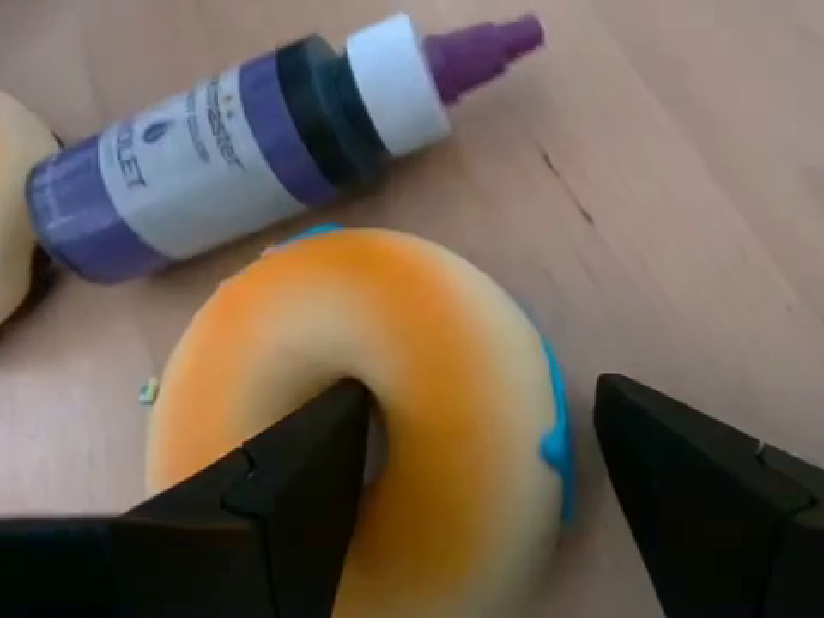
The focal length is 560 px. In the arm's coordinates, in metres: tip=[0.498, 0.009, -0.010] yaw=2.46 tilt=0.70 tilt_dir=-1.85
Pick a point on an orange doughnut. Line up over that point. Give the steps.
Orange doughnut: at (388, 387)
Spot straight below the gripper: (491, 400)
Offset right in the image ≈ -0.012 m
Offset up in the image ≈ 0.001 m
Image right, in the arm's axes = (cos(yaw), sin(yaw)) = (cos(2.46), sin(2.46)) = (-0.777, 0.630)
Image up, in the arm's axes = (-sin(yaw), cos(yaw)) = (-0.630, -0.777)
Move = offset right × image right + offset up × image up = -0.012 × (-0.777, 0.630) + 0.001 × (-0.630, -0.777) = (0.009, -0.008) m
New position = tip + move = (0.498, 0.009) + (0.009, -0.008) = (0.507, 0.001) m
Distance to move = √(0.009² + (-0.008)²) = 0.012 m
Lined up to begin with (within 0.02 m)? 0.012 < 0.02, so yes
